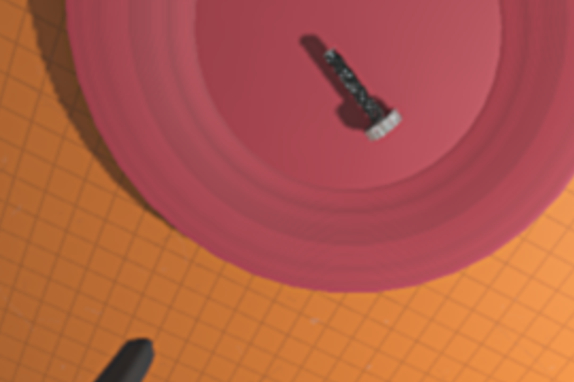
the bolt relative to gripper: 19 mm left / 7 mm up / 197 mm forward
remaining stroke from the jaw tips to the plate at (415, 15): 210 mm
the point at (262, 340) depth from viewpoint: 380 mm
lateral gap from the jaws to the point at (96, 113): 143 mm left
the plate height off gripper centerline, wrist view: 41 mm up
the point at (262, 340) lateral offset from the gripper axis: 78 mm left
axial distance tip to the point at (96, 113): 195 mm
